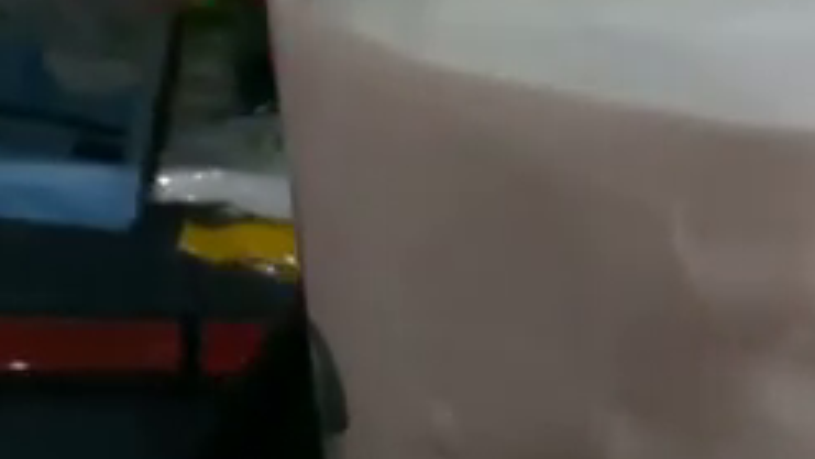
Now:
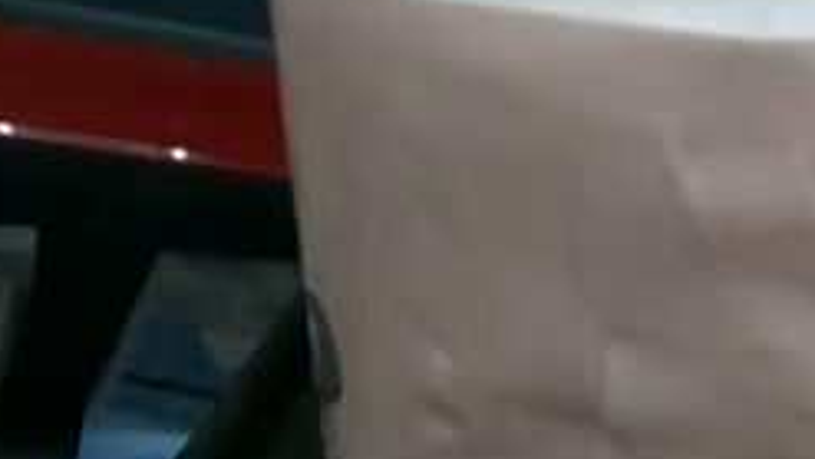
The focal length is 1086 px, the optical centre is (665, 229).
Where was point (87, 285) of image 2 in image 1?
out of view
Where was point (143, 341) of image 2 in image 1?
out of view
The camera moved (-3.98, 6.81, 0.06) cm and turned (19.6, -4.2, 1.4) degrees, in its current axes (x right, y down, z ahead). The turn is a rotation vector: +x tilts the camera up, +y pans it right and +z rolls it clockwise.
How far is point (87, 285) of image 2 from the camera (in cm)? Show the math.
In image 1: out of view, so can't triangulate
Depth by eye ≈ 70.0 cm
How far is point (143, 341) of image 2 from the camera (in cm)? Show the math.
In image 1: out of view, so can't triangulate
Depth by eye ≈ 66.3 cm
